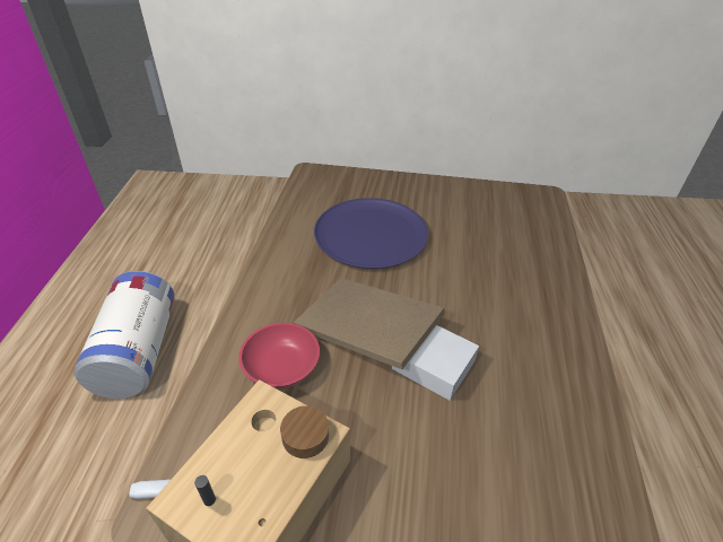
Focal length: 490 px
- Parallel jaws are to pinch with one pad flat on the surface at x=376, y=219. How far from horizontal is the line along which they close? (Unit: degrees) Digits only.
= 90
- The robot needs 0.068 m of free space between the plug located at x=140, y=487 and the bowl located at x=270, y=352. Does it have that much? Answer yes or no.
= Yes.
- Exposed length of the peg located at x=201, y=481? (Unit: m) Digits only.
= 0.030
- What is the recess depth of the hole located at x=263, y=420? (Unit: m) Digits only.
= 0.012
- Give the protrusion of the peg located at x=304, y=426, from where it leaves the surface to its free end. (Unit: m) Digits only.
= 0.014
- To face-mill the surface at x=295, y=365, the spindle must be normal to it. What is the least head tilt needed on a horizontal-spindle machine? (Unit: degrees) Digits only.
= 88
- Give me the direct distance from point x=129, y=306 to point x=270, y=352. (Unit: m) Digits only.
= 0.148
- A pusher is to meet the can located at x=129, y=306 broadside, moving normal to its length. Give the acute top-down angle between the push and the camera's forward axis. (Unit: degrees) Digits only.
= 86
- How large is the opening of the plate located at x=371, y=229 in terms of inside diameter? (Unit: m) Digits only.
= 0.153
